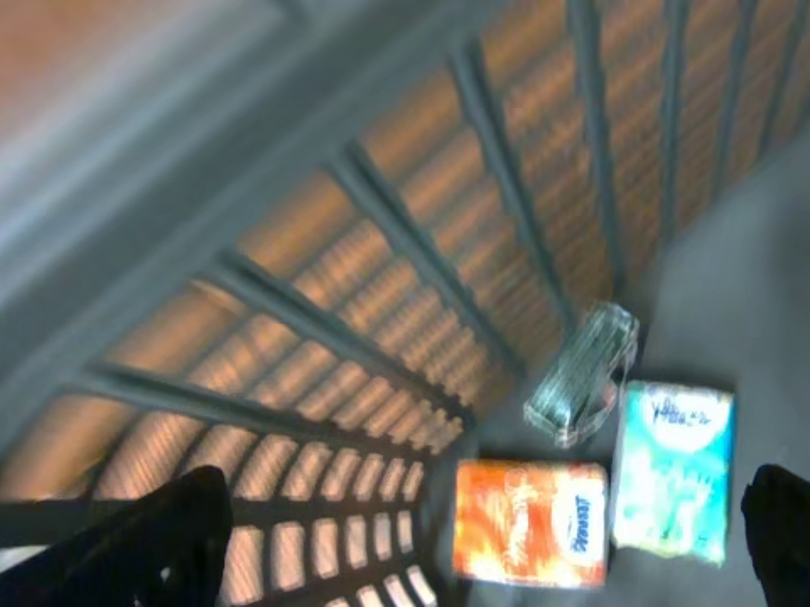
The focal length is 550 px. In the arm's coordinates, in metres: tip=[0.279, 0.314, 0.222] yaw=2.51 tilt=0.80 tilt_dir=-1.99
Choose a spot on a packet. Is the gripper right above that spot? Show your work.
Packet: pixel (529, 504)
Where the gripper would land: (556, 492)
Gap right in the image ≈ -0.013 m
Gap up in the image ≈ -0.006 m
Image right, in the arm's axes = (cos(yaw), sin(yaw)) = (cos(2.51), sin(2.51)) = (-0.807, 0.590)
Image up, in the arm's axes = (-sin(yaw), cos(yaw)) = (-0.590, -0.807)
Move = gap right * image right + gap up * image up = -0.013 * (-0.807, 0.590) + (-0.006) * (-0.590, -0.807) = (0.014, -0.003) m
Target = tip + move = (0.279, 0.314) + (0.014, -0.003) = (0.293, 0.311) m
Length of the move = sqrt(0.014^2 + (-0.003)^2) = 0.014 m
Lined up (within 0.02 m)? 0.014 < 0.02, so yes
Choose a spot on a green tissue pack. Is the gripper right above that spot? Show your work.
Green tissue pack: pixel (674, 449)
Where the gripper would land: (556, 492)
Gap right in the image ≈ 0.055 m
Gap up in the image ≈ 0.019 m
Image right, in the arm's axes = (cos(yaw), sin(yaw)) = (cos(2.51), sin(2.51)) = (-0.807, 0.590)
Image up, in the arm's axes = (-sin(yaw), cos(yaw)) = (-0.590, -0.807)
Move = gap right * image right + gap up * image up = 0.055 * (-0.807, 0.590) + 0.019 * (-0.590, -0.807) = (-0.056, 0.017) m
Target = tip + move = (0.279, 0.314) + (-0.056, 0.017) = (0.223, 0.331) m
Length of the move = sqrt((-0.056)^2 + 0.017^2) = 0.059 m
Lined up (within 0.02 m)? 0.059 >= 0.02, so no
